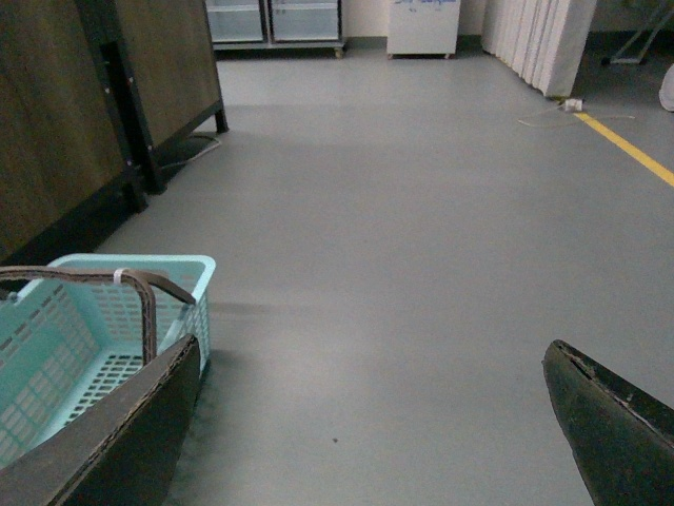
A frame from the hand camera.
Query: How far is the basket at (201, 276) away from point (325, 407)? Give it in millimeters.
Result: about 300 millimeters
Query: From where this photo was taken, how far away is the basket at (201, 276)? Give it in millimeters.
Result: about 632 millimeters
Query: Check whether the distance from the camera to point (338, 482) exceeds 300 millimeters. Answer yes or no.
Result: yes
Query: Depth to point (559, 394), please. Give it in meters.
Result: about 0.09 meters
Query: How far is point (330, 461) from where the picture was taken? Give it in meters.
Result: about 0.63 meters
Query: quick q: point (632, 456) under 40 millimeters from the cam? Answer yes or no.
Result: no
